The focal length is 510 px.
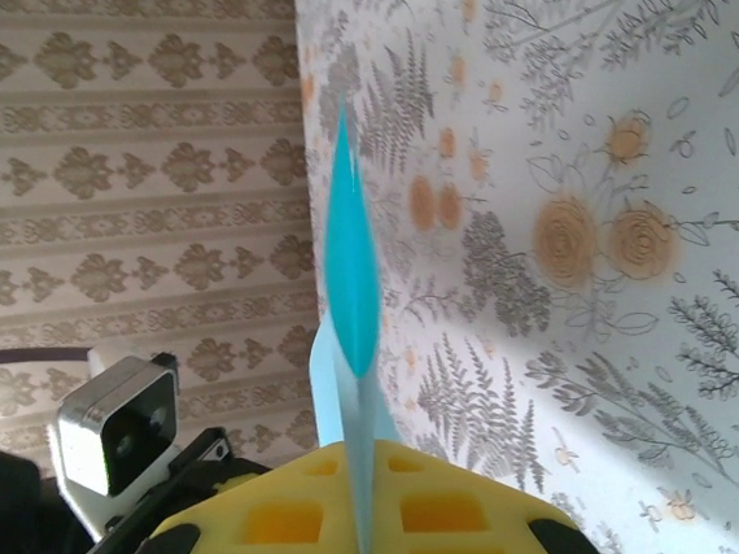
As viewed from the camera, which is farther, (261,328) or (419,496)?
(261,328)

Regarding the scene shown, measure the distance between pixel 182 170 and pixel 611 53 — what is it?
2.028 ft

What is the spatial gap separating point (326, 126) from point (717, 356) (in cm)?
48.3

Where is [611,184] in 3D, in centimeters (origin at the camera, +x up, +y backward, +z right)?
(3.6, -19.9, 9.4)

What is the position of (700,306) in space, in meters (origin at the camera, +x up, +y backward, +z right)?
(-0.010, -0.170, 0.110)

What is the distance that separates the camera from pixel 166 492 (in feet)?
0.741

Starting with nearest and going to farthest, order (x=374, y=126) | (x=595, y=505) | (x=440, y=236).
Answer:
(x=595, y=505) → (x=440, y=236) → (x=374, y=126)

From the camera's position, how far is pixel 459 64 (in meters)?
0.291

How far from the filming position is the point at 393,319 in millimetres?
446

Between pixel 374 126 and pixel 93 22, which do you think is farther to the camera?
pixel 93 22

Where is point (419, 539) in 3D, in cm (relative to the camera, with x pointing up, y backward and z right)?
(-3.1, -6.1, 0.6)

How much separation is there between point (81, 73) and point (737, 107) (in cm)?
71.5

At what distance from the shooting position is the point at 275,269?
0.758 m

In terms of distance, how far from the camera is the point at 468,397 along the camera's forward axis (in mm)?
332

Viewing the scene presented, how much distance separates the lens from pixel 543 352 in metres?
0.252

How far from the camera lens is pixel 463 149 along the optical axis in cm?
30.0

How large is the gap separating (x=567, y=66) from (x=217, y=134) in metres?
0.583

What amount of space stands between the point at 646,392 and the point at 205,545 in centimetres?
18.6

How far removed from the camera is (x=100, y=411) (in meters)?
0.190

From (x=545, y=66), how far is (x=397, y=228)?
204 mm

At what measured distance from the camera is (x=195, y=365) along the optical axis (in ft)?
2.443

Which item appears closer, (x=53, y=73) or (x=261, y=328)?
(x=53, y=73)

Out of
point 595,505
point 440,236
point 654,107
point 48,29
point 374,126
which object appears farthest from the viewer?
point 48,29
